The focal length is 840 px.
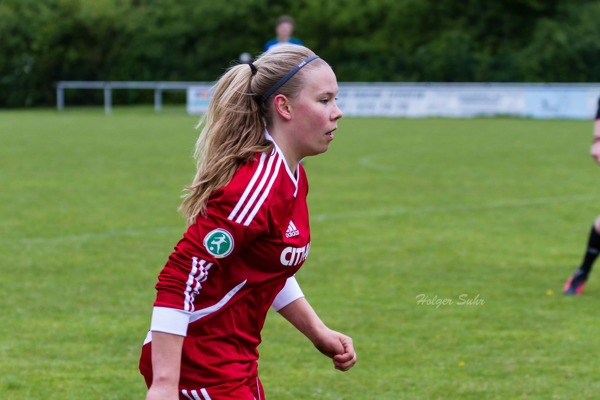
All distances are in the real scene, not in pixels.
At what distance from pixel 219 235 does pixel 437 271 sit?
5141 mm

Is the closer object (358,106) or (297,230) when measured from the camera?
(297,230)

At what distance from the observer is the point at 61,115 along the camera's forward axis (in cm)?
3747

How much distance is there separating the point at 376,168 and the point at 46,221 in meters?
7.42

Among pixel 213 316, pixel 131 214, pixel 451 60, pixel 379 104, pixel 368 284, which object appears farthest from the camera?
pixel 451 60

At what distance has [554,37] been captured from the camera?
135 feet

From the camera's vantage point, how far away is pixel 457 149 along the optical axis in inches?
763

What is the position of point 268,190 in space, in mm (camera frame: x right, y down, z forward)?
(-88, -26, 2342)

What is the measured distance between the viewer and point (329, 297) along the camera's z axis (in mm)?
6312

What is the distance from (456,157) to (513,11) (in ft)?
109

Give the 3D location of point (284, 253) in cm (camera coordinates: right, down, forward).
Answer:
(-5, 16, 248)

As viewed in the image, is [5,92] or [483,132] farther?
[5,92]

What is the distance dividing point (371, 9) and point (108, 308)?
47998 millimetres

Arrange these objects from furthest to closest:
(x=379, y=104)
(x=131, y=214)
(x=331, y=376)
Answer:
(x=379, y=104), (x=131, y=214), (x=331, y=376)

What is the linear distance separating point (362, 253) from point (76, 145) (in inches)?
539

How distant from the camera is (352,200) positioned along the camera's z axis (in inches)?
454

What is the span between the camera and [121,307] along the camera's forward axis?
235 inches

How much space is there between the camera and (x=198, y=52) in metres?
51.7

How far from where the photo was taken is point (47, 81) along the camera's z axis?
4709 centimetres

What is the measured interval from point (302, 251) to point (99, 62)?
160 feet

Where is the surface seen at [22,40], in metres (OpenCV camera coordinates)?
(-15.76, -9.04, 47.69)

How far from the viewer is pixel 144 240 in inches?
332

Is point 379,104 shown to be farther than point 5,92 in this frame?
No
